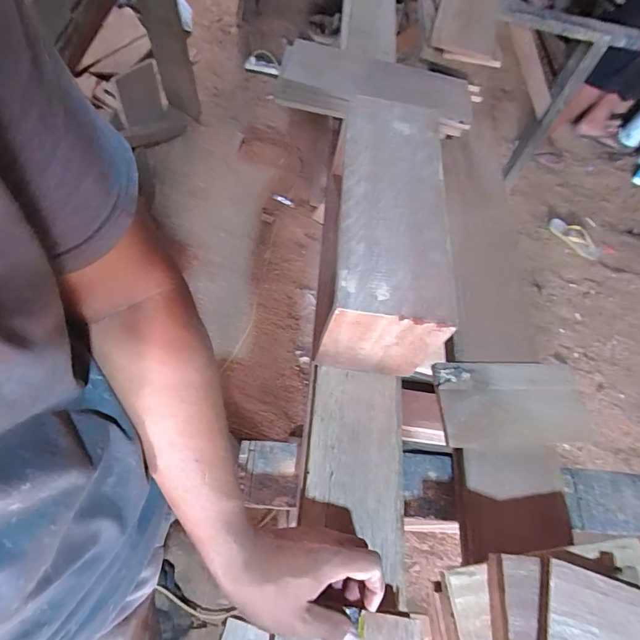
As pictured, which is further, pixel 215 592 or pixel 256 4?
pixel 256 4

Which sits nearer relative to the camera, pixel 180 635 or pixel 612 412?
pixel 180 635

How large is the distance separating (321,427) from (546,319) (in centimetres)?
133.2

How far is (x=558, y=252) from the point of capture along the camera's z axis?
1635 mm

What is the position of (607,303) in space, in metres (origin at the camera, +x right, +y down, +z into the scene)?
(1.075, -0.061, 1.564)

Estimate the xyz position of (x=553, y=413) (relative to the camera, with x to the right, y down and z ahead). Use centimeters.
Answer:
(31.1, 12.5, 55.7)

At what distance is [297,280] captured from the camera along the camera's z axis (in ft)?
4.997

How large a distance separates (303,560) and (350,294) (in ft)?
0.793

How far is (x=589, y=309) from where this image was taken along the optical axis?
1.553 metres

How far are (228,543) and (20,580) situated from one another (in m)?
0.154

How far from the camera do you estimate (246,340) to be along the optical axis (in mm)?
1403

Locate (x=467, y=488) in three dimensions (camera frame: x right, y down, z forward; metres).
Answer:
(0.181, 0.206, 0.511)

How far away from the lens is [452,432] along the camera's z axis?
0.524 metres

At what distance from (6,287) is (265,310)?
51.41 inches

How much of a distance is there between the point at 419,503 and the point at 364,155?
433mm

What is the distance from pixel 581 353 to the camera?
1486 millimetres

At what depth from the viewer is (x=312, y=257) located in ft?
5.105

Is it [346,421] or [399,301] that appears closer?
[399,301]

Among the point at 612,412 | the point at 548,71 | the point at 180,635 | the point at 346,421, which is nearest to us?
the point at 346,421

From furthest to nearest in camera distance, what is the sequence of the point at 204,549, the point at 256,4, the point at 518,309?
the point at 256,4 > the point at 518,309 > the point at 204,549

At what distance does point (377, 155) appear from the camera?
1.662 ft

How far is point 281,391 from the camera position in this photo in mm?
1331

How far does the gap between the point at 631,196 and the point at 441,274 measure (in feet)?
6.016
